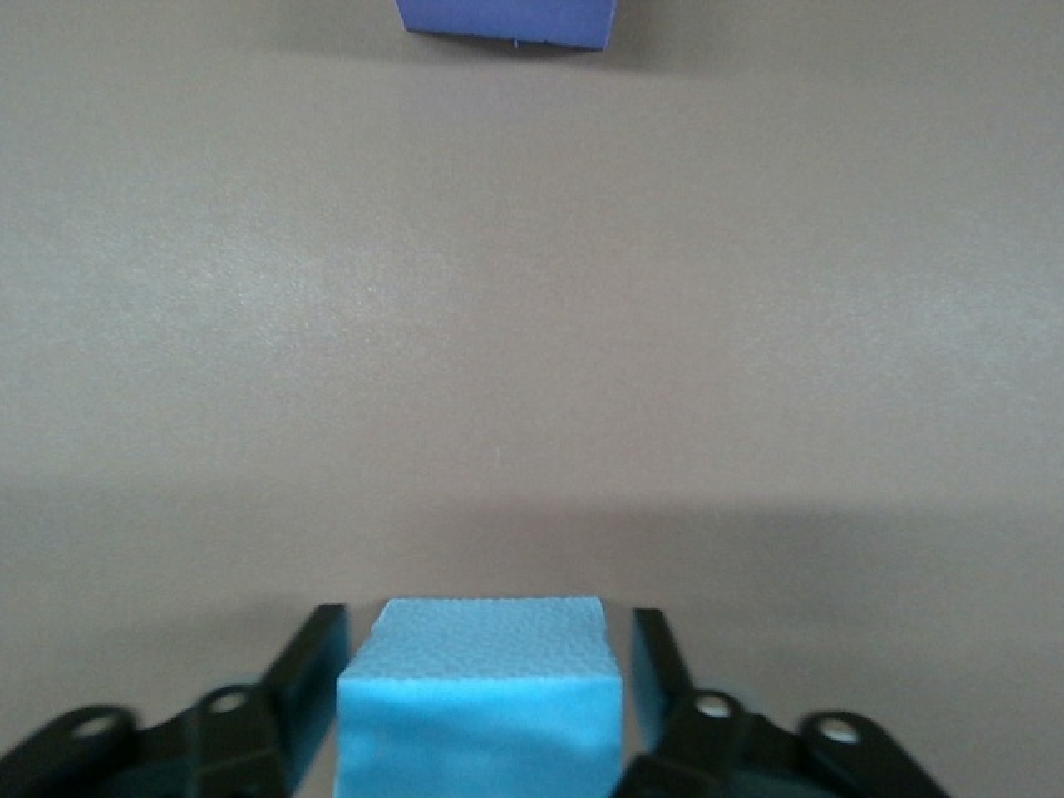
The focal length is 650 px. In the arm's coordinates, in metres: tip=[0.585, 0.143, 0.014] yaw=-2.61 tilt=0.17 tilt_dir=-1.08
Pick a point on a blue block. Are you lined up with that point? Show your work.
Blue block: at (471, 697)
Where the gripper would land: (493, 635)
Offset right in the image ≈ -0.003 m
Offset up in the image ≈ -0.001 m
Image right, in the arm's axes = (cos(yaw), sin(yaw)) = (cos(-2.61), sin(-2.61)) = (-0.862, -0.507)
Image up, in the arm's axes = (-sin(yaw), cos(yaw)) = (0.507, -0.862)
Move = offset right × image right + offset up × image up = -0.003 × (-0.862, -0.507) + (-0.001) × (0.507, -0.862) = (0.002, 0.002) m
New position = tip + move = (0.585, 0.143) + (0.002, 0.002) = (0.587, 0.145) m
Distance to move = √(0.002² + 0.002²) = 0.003 m
Lined up (within 0.02 m)? 0.003 < 0.02, so yes
